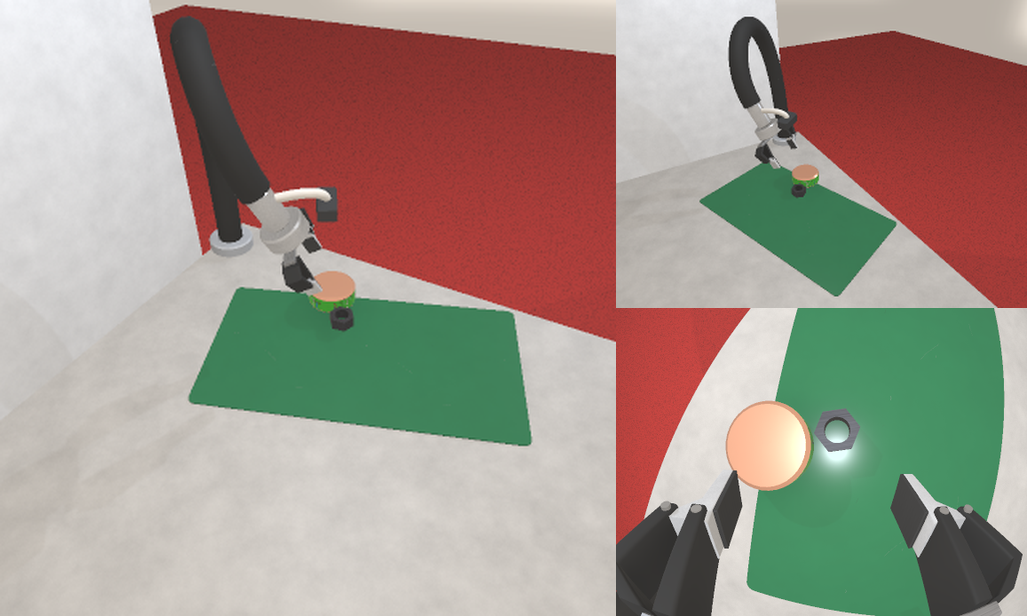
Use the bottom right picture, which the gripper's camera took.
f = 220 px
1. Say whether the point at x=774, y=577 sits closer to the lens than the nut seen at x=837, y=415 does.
No.
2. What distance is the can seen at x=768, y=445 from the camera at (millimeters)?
194 mm.
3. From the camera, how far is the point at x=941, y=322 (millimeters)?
210 mm.
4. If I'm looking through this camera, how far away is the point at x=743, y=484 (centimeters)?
23.6 cm.
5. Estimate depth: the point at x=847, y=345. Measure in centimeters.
22.0 cm.
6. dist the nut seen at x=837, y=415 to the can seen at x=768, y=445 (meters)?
0.070 m.
